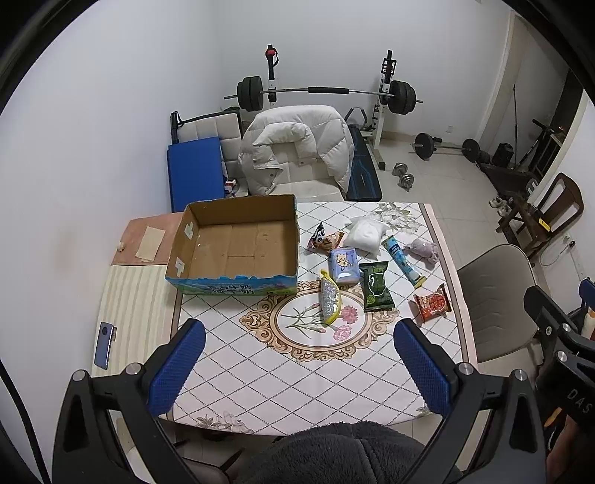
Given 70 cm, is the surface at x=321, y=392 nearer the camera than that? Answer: Yep
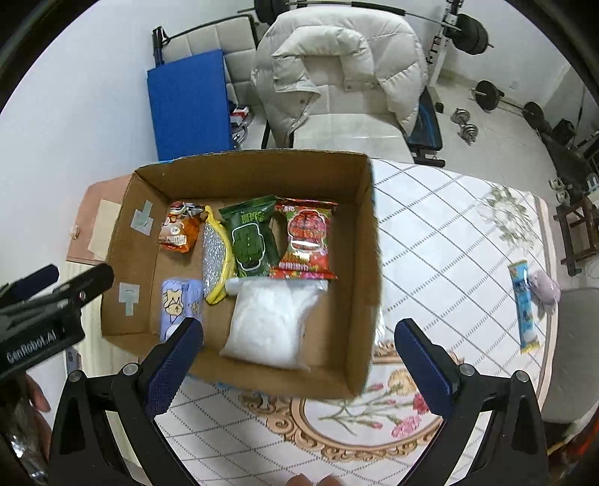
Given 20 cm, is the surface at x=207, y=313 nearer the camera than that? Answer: Nope
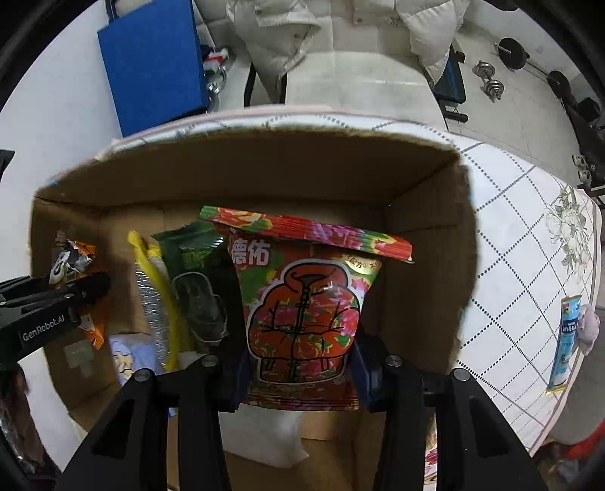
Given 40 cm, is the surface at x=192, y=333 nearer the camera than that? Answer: Yep
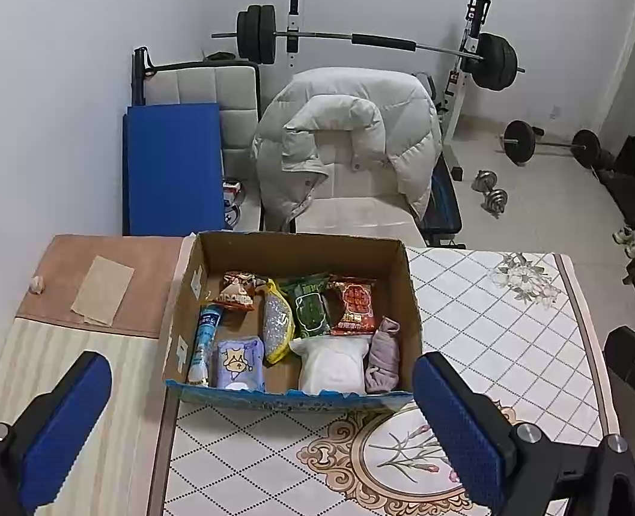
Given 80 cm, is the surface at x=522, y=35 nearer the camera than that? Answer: Nope
